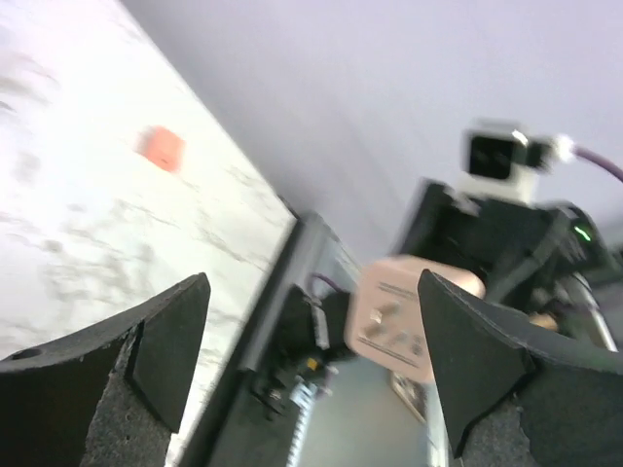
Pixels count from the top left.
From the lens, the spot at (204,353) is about 0.452 meters away.
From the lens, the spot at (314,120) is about 0.679 meters away.
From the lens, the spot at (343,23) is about 0.580 meters away.
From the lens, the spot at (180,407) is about 0.118 meters away.
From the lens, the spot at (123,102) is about 0.493 meters away.
